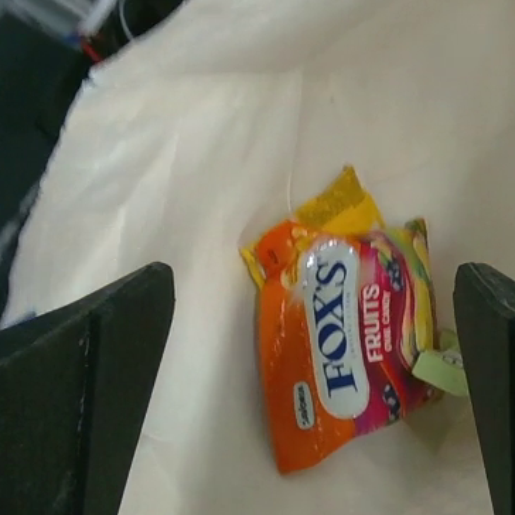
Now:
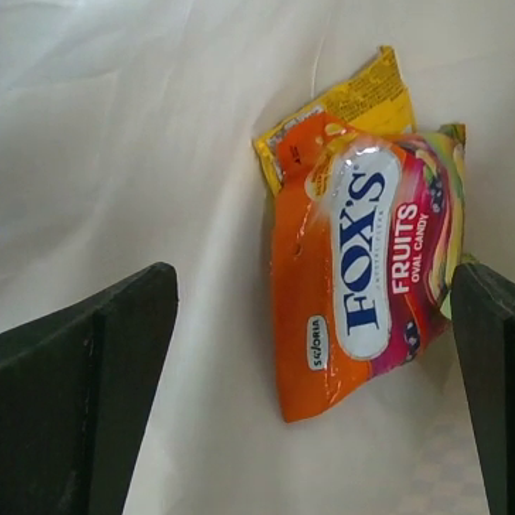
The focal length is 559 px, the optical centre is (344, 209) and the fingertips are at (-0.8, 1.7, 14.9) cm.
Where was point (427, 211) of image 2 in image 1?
[389, 289]
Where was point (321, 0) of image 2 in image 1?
[288, 139]
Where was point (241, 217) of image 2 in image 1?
[235, 310]
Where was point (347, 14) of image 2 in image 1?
[311, 146]
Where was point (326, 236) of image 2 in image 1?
[302, 317]
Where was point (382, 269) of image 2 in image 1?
[356, 341]
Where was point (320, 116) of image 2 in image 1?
[286, 224]
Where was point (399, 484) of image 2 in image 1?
out of view
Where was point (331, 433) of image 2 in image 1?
[325, 484]
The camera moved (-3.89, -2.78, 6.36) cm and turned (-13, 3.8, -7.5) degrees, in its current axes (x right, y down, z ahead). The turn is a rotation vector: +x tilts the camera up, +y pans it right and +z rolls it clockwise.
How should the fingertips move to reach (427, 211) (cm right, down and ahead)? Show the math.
Same point in image 1: (389, 289)
Lens distortion: small
With the camera's turn undone = (389, 289) rotated by (13, -3.8, 7.5) degrees = (349, 164)
Shift in x = 349 - 427 = -78 px
Pixels from centre = 349 - 344 = 5 px
Depth = (focal length · move right - pixels from centre · move ahead) / shift = (559 · (-3.89) - 5 · 6.36) / (-78) = (-2174.51 - 31.8) / (-78) = -2206.31 / (-78) = 28.3 cm
Right of the camera = (x - centre x) · depth / focal length = (427 - 344) · 28.3 / 559 = 4.2 cm
Down from the camera = (y - centre y) · depth / focal length = (211 - 209) · 28.3 / 559 = 0.1 cm
From the fingertips = (right, down, depth) - fingertips = (4.2, 0.1, 28.3) - (-0.8, 1.7, 14.9) = (5.0, -1.6, 13.4) cm
Would closing now pinch that exact spot? no
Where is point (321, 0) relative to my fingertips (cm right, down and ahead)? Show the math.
Same point in image 1: (288, 139)
Lens distortion: small
With the camera's turn undone = (288, 139) rotated by (13, -3.8, 7.5) degrees = (265, -7)
Shift in x = 265 - 321 = -56 px
Pixels from centre = 265 - 344 = -79 px
Depth = (focal length · move right - pixels from centre · move ahead) / shift = (559 · (-3.89) - (-79) · 6.36) / (-56) = (-2174.51 - (-502.44)) / (-56) = -1672.07 / (-56) = 29.9 cm
Right of the camera = (x - centre x) · depth / focal length = (321 - 344) · 29.9 / 559 = -1.2 cm
Down from the camera = (y - centre y) · depth / focal length = (0 - 209) · 29.9 / 559 = -11.2 cm
From the fingertips = (right, down, depth) - fingertips = (-1.2, -11.2, 29.9) - (-0.8, 1.7, 14.9) = (-0.4, -12.9, 15.0) cm
Would closing now pinch that exact spot? no
